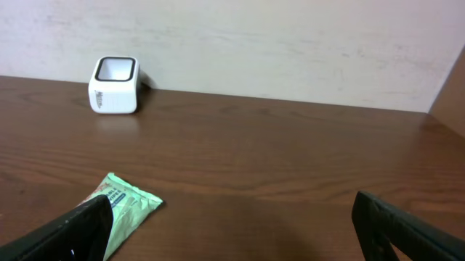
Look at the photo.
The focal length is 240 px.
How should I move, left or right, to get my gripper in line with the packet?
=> left
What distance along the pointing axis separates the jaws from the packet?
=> 129 mm
